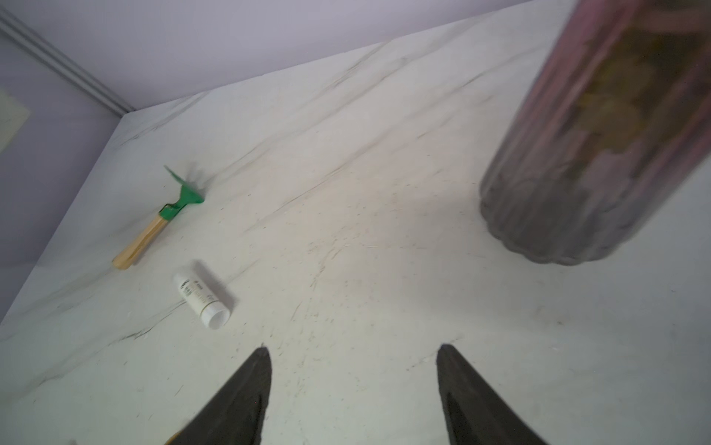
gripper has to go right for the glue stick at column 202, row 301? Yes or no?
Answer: no
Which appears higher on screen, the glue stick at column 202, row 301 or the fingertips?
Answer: the glue stick at column 202, row 301
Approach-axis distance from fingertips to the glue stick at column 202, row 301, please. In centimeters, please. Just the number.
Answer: 15.3
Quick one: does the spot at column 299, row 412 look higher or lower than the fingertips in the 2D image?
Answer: lower
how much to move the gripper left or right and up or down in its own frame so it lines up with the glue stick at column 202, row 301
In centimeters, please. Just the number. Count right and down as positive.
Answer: (-17.3, 12.1)
